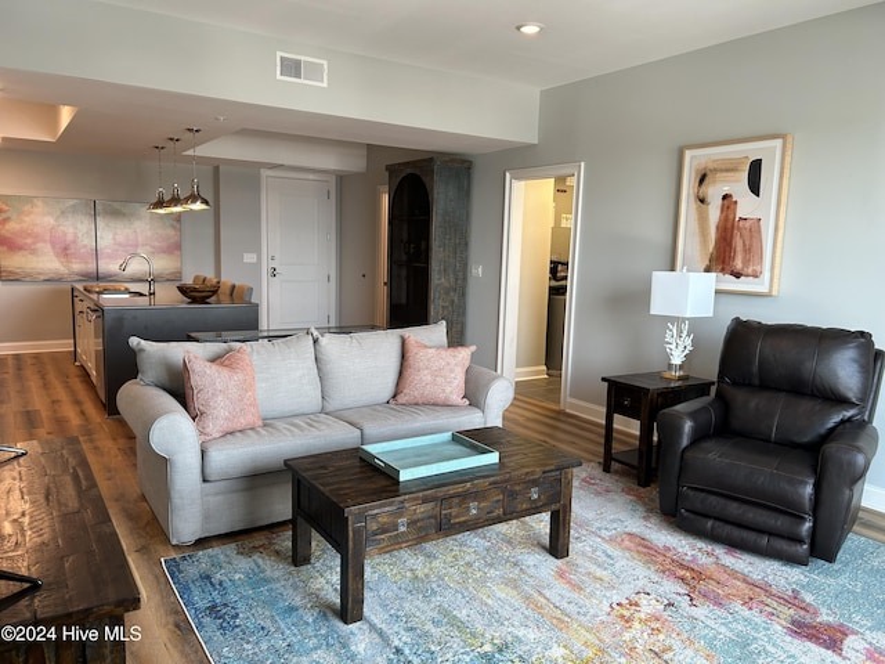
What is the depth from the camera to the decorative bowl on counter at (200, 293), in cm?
560.5
